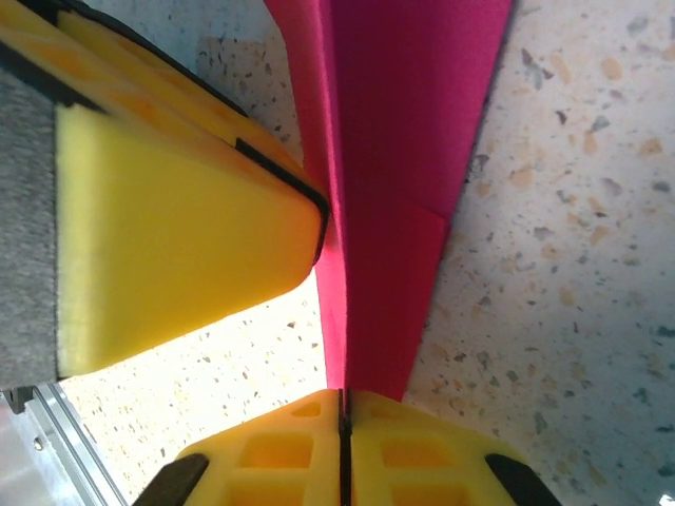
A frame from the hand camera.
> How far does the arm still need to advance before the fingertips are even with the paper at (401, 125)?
1.4 cm
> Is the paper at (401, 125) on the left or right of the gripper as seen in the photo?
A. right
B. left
A
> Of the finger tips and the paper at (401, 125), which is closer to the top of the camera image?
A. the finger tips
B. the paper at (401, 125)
B
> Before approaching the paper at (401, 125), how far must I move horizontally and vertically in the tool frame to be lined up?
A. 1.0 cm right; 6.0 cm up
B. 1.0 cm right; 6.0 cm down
A
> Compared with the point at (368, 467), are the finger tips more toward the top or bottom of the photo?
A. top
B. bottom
A
